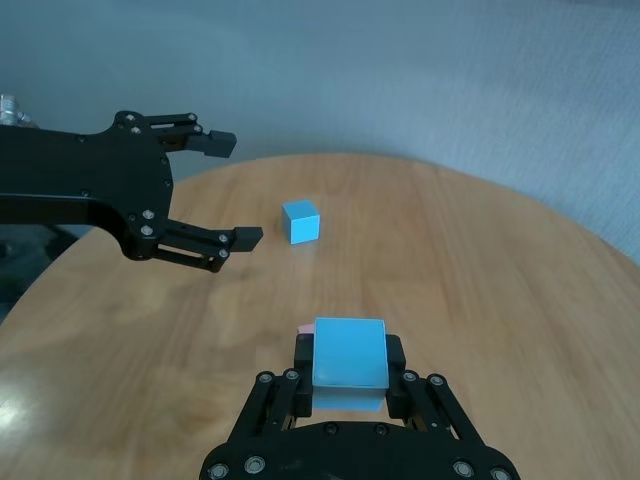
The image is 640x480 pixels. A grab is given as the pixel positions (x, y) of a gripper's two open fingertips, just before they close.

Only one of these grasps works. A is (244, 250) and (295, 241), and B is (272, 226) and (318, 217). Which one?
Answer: B

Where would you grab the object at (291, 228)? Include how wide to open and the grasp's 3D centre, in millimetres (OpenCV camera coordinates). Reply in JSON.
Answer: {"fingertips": [[275, 232], [323, 223]], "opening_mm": 53, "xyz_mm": [-21, -15, 410]}

